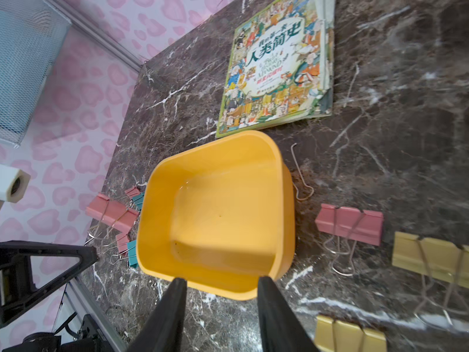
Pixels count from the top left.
To line the gripper up with the pink clip @ column 366, row 232, it needs to move 127 mm to the right.
The lateral offset of the yellow clip @ column 436, row 253 from the gripper fingertips is 160 mm to the right.
Only counting the approach direction, the pink clip @ column 366, row 232 is forward of the fingertip plane by 71 mm.
